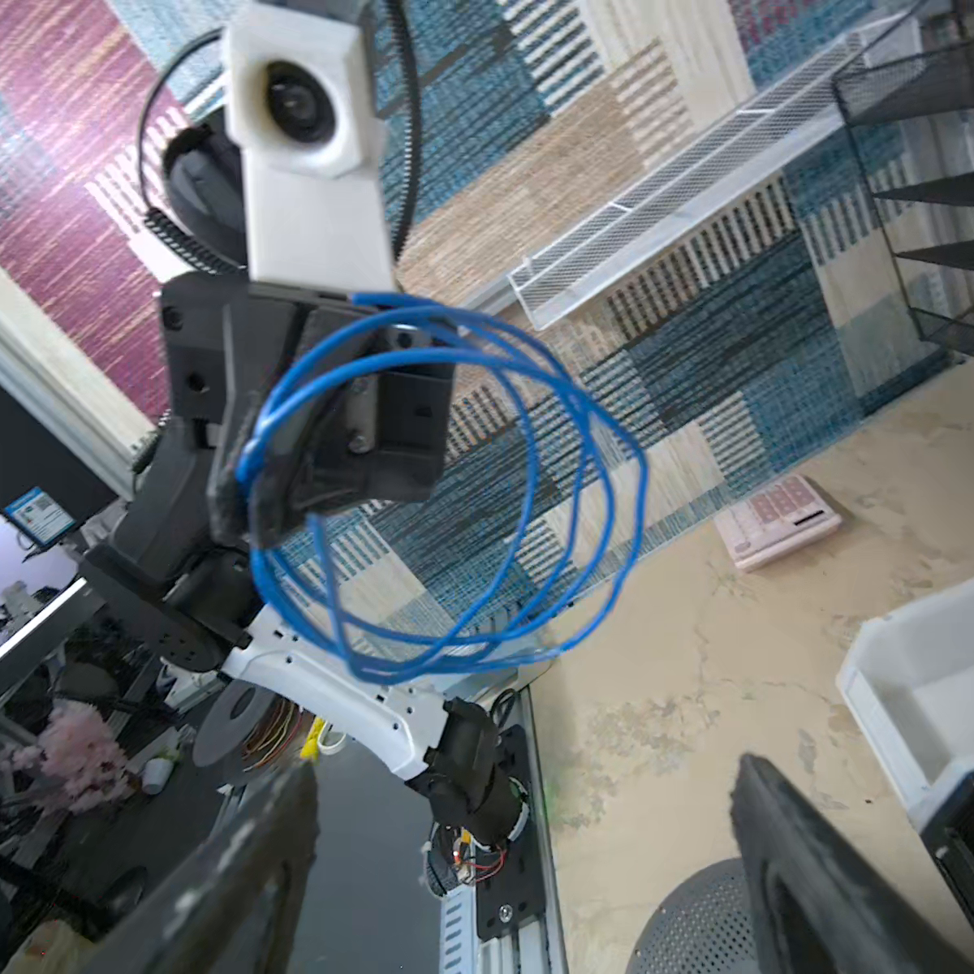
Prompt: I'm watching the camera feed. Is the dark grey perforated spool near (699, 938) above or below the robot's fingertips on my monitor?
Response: below

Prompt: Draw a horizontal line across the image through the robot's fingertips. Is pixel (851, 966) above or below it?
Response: below

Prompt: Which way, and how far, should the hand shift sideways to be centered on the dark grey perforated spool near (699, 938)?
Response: right: 0.117 meters

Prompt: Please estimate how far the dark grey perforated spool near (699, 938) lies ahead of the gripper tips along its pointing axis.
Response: roughly 0.132 meters

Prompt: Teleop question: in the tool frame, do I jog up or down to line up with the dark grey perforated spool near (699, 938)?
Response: down

